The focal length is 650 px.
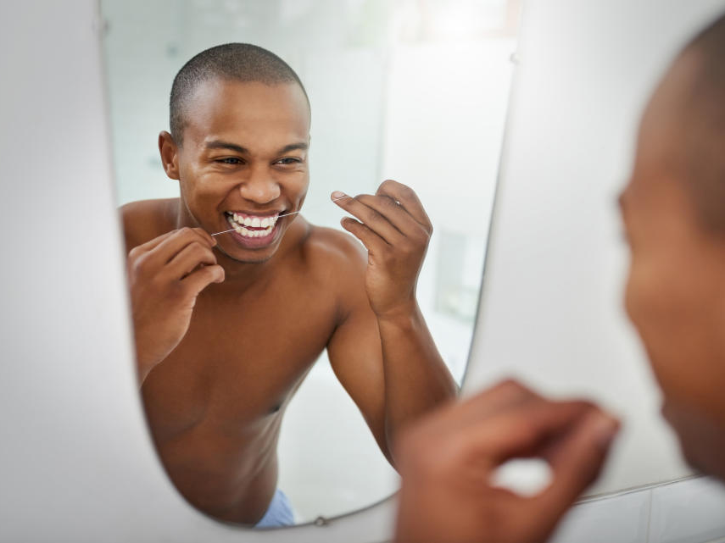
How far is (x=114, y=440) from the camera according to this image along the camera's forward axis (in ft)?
2.35

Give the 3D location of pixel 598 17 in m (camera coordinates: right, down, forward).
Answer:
(0.34, -0.37, 0.94)

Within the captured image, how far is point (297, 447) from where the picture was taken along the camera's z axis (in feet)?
2.52

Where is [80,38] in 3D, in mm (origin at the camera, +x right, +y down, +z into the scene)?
(-268, -222, 628)

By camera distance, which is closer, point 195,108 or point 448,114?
point 195,108

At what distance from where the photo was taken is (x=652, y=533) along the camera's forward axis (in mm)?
1137

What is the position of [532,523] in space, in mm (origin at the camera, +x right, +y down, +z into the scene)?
(84, 124, 320)

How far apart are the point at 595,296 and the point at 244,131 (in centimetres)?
64

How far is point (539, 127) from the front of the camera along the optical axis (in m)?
0.93

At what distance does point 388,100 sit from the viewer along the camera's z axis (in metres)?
0.76

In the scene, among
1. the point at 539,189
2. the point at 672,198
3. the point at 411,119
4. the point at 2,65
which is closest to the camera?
the point at 672,198

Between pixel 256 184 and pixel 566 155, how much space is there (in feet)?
1.68

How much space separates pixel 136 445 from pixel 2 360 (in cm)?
16

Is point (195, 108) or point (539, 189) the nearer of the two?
point (195, 108)

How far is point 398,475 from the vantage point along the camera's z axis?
0.85 m

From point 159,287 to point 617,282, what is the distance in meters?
0.71

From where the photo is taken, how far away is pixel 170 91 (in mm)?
637

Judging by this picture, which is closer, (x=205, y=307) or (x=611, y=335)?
(x=205, y=307)

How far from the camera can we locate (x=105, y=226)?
667 mm

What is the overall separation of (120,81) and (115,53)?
0.03 metres

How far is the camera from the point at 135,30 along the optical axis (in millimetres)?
626

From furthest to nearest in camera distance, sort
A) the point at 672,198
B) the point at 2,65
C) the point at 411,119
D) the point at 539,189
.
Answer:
the point at 539,189 → the point at 411,119 → the point at 2,65 → the point at 672,198

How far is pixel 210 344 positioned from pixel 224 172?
19 cm
